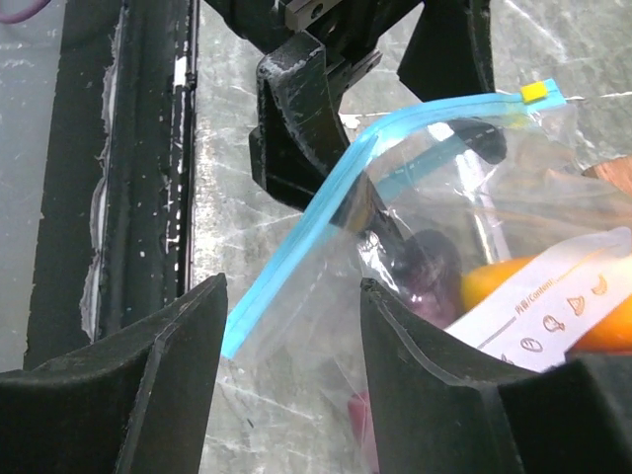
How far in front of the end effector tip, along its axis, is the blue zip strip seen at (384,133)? about 5.0 cm
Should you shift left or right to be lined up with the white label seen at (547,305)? right
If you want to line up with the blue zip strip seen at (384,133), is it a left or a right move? right
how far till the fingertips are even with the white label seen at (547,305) about 1.5 cm
